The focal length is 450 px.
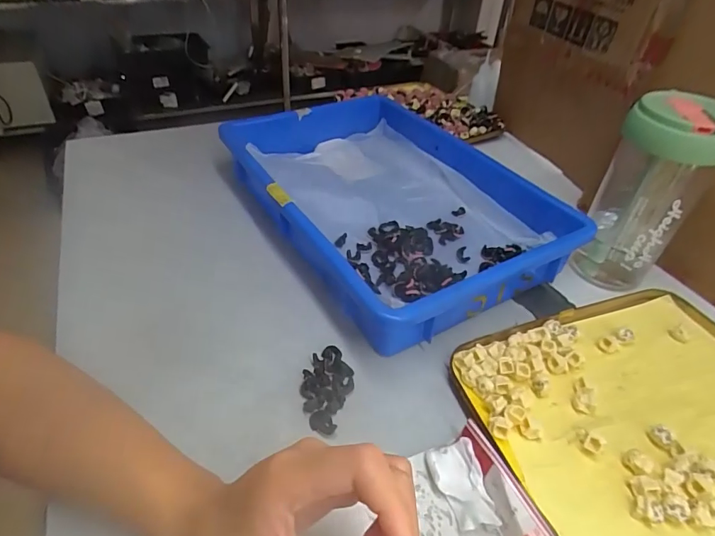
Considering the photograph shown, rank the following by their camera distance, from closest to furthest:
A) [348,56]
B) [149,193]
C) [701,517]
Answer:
[701,517] < [149,193] < [348,56]

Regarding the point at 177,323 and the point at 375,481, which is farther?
the point at 177,323

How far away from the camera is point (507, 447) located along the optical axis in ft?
1.003

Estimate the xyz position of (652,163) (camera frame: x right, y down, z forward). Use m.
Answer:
(0.254, -0.091, 0.392)

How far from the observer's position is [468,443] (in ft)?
0.975

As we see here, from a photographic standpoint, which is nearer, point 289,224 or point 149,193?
point 289,224

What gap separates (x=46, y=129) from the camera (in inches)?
74.85

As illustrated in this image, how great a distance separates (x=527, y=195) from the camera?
0.463 meters

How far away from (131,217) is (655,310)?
1.767 feet

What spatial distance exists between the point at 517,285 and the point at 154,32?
218.8 cm

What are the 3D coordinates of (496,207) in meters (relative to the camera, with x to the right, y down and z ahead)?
(0.156, -0.069, 0.506)

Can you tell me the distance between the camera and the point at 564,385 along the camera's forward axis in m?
0.352

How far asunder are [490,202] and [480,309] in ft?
0.532

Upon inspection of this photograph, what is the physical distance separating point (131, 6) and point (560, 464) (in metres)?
2.299

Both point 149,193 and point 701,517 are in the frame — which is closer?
point 701,517

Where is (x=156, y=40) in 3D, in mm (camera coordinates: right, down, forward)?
(-936, -1059, 2059)

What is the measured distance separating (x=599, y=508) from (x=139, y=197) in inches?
20.96

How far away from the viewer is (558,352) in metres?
0.367

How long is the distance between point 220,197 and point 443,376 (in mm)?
337

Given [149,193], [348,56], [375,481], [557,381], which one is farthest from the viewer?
[348,56]

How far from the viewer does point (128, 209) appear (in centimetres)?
50.8

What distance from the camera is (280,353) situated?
35.9 centimetres

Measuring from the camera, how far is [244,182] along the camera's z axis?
0.506 metres
